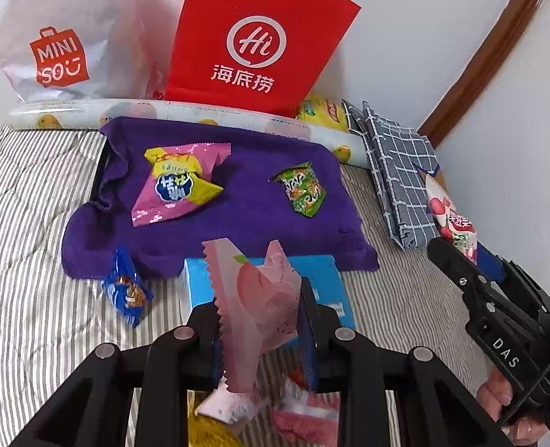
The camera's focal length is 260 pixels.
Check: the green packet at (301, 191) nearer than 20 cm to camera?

no

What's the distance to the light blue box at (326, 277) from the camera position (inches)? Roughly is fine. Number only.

10

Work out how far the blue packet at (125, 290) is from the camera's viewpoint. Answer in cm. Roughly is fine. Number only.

19

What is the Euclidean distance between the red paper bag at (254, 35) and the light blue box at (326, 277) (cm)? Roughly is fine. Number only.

33

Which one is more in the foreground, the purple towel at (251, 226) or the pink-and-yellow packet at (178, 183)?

pink-and-yellow packet

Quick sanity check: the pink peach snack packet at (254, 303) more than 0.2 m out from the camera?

no

